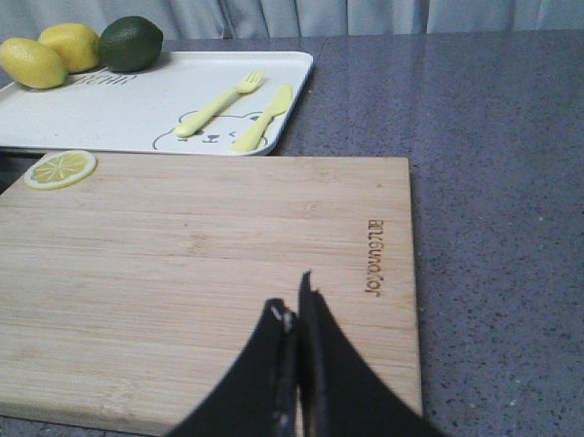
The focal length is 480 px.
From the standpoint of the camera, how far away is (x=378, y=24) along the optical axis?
27.44 inches

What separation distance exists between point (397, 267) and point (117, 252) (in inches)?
7.30

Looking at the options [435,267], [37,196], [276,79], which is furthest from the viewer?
[276,79]

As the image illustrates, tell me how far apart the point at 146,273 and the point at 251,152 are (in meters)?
0.159

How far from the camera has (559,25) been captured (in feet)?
2.139

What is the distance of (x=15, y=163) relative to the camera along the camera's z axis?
1.548 feet

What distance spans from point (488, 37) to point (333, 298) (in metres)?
0.533

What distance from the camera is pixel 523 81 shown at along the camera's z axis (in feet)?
1.745

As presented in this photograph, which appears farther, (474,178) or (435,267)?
(474,178)

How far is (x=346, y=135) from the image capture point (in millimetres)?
466

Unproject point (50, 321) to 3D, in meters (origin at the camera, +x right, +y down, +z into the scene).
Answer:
(-0.141, 0.060, 0.283)

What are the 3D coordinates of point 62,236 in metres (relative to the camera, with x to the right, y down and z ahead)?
(-0.164, 0.013, 0.345)

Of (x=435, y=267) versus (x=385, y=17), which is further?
(x=385, y=17)

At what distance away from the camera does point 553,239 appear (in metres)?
0.328

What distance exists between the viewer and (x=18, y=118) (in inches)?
21.58

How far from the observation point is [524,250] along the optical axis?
12.67 inches

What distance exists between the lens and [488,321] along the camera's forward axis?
27.9 centimetres

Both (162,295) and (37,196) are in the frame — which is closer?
(162,295)

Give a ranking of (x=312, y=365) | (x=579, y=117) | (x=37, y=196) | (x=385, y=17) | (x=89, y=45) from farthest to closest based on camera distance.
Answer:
1. (x=385, y=17)
2. (x=89, y=45)
3. (x=579, y=117)
4. (x=37, y=196)
5. (x=312, y=365)

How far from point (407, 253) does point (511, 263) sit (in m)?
0.070

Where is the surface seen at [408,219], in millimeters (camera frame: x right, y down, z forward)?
(80, 1, 329)

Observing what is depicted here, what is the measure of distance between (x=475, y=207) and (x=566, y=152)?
11.9 centimetres

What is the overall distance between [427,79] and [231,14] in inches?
13.16
